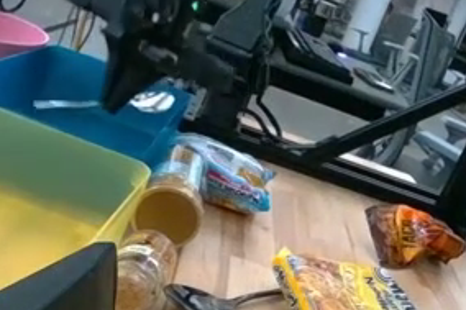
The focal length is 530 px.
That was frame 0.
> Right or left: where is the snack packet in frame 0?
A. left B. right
B
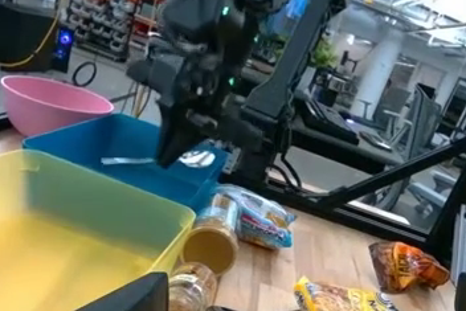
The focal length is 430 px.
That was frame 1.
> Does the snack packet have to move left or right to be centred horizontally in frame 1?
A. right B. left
B
